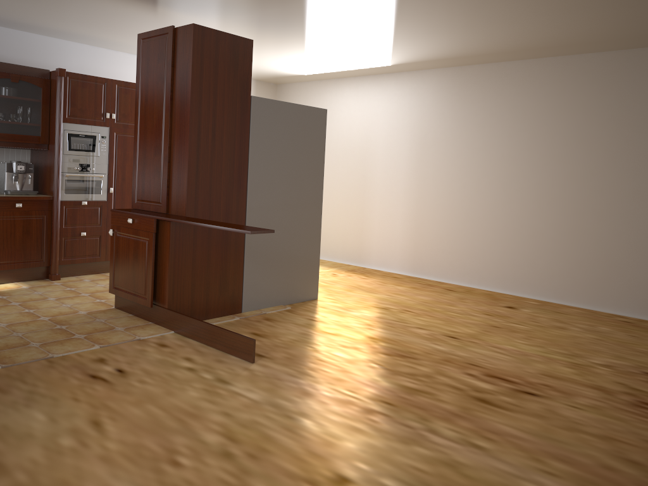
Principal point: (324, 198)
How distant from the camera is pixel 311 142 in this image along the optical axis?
5.00 meters

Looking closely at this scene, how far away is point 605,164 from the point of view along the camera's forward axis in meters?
5.29

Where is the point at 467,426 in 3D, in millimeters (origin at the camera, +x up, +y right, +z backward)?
(-1086, 683, -2664)

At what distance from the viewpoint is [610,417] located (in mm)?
2852

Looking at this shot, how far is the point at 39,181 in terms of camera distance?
562 centimetres

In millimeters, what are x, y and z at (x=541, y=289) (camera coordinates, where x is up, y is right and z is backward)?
(-929, 2212, -5691)

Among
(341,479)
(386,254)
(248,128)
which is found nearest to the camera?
(341,479)

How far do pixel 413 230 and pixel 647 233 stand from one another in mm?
2476

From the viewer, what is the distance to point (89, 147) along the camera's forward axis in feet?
18.6

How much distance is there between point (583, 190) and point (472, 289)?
60.4 inches

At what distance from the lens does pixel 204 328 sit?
369 centimetres

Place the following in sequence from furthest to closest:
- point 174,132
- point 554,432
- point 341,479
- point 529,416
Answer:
1. point 174,132
2. point 529,416
3. point 554,432
4. point 341,479

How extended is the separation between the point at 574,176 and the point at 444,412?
3.49 meters

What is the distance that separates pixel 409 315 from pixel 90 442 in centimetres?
296

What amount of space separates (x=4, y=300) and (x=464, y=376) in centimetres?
365

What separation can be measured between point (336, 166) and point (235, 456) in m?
5.46

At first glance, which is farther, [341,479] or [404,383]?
[404,383]

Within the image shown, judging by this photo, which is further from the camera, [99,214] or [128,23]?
[99,214]

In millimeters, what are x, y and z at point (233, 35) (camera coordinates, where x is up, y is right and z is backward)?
(1243, -694, -4277)

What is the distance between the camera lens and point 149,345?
362 centimetres

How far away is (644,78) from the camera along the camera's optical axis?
5072mm

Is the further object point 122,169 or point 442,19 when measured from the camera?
point 122,169

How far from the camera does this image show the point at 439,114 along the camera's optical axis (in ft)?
21.2
